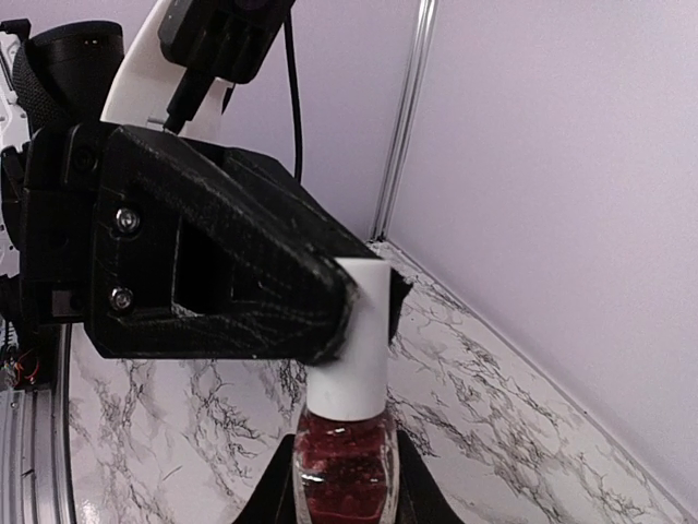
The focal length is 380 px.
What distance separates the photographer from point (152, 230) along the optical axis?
9.1 cm

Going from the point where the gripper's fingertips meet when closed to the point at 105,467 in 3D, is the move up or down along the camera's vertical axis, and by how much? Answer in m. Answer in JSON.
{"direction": "down", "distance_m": 0.184}

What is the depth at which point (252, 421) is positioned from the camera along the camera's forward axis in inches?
16.91

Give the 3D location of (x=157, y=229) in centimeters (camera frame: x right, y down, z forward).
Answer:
(-4.8, -0.8, 9.1)

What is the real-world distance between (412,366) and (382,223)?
0.498 meters

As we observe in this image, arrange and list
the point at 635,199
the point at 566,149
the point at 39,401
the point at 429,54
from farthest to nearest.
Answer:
the point at 429,54
the point at 566,149
the point at 635,199
the point at 39,401

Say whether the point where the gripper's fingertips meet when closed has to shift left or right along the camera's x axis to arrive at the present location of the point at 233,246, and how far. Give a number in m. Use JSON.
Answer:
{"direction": "left", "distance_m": 0.022}

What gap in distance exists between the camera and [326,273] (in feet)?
0.209

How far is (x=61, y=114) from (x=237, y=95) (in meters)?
0.566

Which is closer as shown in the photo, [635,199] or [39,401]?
[39,401]

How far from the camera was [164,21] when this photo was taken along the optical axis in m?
0.094

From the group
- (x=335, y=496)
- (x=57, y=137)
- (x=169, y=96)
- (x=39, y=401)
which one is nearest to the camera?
(x=335, y=496)

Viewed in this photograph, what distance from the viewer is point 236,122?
670 mm

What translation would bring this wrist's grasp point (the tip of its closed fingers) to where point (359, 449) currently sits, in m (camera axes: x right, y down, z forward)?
(0.003, -0.015, -0.027)

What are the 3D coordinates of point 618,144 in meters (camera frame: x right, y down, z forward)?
(0.433, -0.176, 0.453)

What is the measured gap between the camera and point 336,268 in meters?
0.066

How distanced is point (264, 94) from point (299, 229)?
2.246 feet

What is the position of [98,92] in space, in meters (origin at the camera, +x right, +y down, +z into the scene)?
(-0.113, -0.078, 0.139)

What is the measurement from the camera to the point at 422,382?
53.4cm

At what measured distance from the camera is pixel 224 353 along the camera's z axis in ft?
0.259

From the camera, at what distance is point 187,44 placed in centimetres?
9.6

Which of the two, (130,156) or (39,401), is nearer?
(130,156)

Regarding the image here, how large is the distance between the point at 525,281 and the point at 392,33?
600 millimetres

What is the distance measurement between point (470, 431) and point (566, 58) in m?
0.616

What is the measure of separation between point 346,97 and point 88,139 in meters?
0.762

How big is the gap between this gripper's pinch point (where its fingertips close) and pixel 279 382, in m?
0.426
